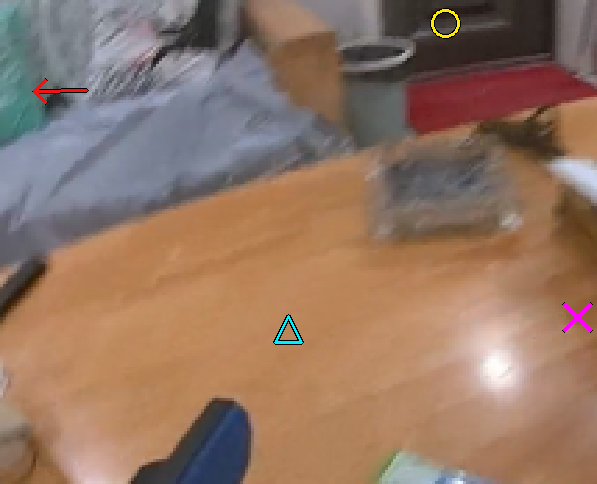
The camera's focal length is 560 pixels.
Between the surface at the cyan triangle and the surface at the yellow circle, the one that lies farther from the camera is the surface at the yellow circle.
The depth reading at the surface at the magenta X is forty-three centimetres.
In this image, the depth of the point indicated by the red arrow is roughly one hundred forty-two centimetres.
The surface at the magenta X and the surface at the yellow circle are one hundred ninety-eight centimetres apart.
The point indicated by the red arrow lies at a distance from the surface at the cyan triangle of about one hundred thirty centimetres.
